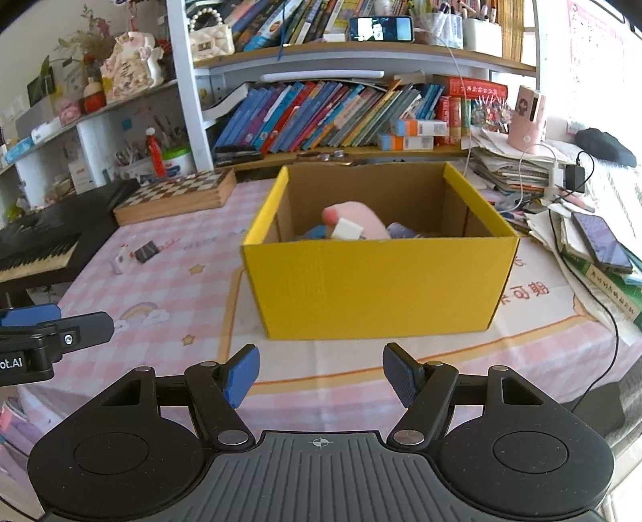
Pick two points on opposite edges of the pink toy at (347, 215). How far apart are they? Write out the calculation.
Real size ≈ 7.9 cm
Edges: (326, 208), (386, 228)
Size in pixels = sqrt((386 - 326)^2 + (228 - 208)^2) = 63 px
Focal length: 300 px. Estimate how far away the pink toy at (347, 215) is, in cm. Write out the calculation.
Distance = focal length * real size / size in pixels = 300 * 7.9 / 63 = 37.6 cm
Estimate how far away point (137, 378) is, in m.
0.075
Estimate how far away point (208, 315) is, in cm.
34.7
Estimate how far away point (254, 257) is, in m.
0.243
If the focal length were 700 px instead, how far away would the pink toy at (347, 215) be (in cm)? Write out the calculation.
Distance = focal length * real size / size in pixels = 700 * 7.9 / 63 = 87.8 cm
